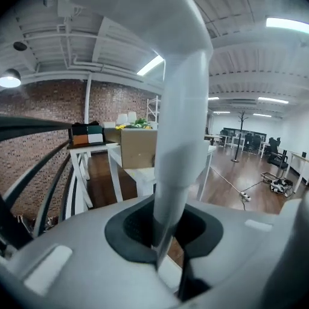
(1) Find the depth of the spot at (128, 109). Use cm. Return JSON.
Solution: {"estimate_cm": 278}
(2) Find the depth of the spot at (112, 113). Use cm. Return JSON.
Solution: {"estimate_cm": 253}
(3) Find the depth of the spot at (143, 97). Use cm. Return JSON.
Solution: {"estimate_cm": 296}
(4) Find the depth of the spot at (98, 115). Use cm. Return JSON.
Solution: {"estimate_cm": 229}
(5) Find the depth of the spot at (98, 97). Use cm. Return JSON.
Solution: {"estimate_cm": 212}
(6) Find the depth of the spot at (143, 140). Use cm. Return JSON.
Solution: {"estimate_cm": 29}
